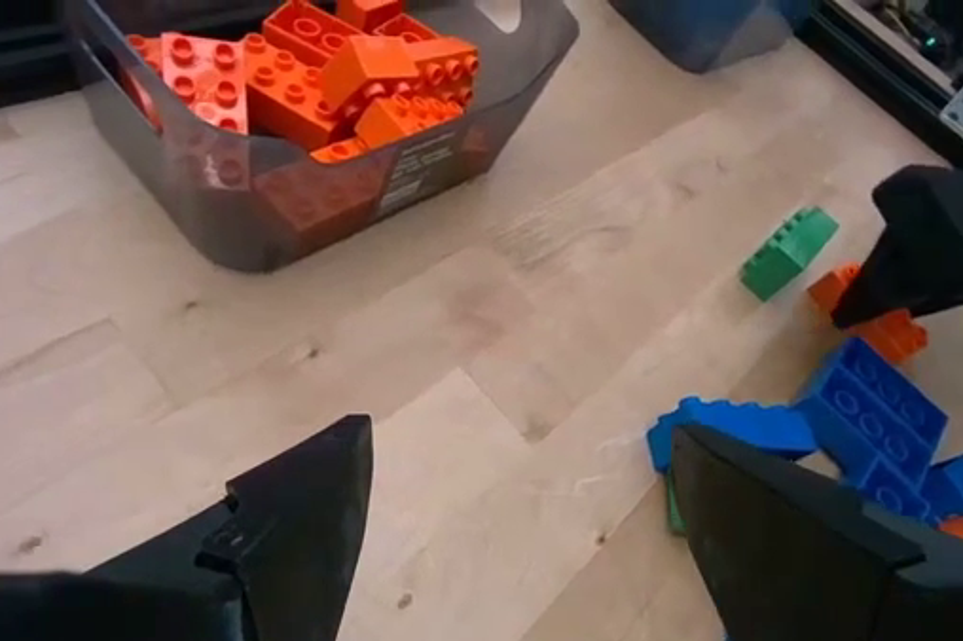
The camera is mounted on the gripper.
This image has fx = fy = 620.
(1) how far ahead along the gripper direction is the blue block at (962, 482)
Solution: Approximately 0.156 m.
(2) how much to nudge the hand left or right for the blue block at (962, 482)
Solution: Right: 0.228 m.
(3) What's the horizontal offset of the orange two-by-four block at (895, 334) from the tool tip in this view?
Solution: Right: 0.239 m.
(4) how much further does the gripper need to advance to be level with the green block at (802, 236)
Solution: Approximately 0.255 m.
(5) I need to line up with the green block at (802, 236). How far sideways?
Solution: Right: 0.183 m.
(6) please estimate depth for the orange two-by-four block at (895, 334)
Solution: Approximately 0.352 m.
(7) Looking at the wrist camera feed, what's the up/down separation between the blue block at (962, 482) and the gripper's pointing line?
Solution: Down: 0.104 m.
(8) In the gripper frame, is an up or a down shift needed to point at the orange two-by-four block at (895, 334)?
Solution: Down.
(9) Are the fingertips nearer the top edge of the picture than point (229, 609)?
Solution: Yes.
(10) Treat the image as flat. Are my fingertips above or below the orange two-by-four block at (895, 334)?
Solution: Below.
